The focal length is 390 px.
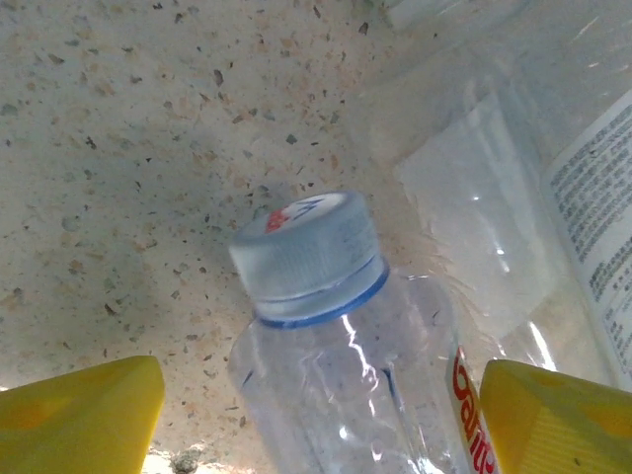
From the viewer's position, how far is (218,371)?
0.115 m

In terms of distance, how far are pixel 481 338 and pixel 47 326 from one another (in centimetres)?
14.7

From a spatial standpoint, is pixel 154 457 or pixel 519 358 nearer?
pixel 154 457

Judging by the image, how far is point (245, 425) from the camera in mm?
121

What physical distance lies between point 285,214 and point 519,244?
0.110 m

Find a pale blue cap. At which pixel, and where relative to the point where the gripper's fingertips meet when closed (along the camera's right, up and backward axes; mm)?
(316, 296), offset (-1, 22, 18)

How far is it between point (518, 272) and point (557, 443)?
0.101 metres

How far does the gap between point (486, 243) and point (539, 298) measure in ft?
0.136

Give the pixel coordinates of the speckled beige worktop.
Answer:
(118, 148)

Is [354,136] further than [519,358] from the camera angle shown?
No

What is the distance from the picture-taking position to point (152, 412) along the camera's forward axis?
90 millimetres

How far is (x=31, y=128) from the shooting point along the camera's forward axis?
0.089 m

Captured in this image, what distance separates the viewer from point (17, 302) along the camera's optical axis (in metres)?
0.093

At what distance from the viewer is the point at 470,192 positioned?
13.9 cm

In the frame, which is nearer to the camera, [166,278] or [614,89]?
[166,278]

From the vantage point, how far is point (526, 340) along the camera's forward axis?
163 millimetres

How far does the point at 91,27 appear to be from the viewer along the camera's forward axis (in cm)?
9.0

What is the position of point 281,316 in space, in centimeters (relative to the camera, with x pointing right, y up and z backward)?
(-0.7, -1.6, -7.5)

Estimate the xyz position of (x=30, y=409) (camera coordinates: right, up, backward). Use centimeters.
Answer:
(-5.3, -3.2, -7.1)
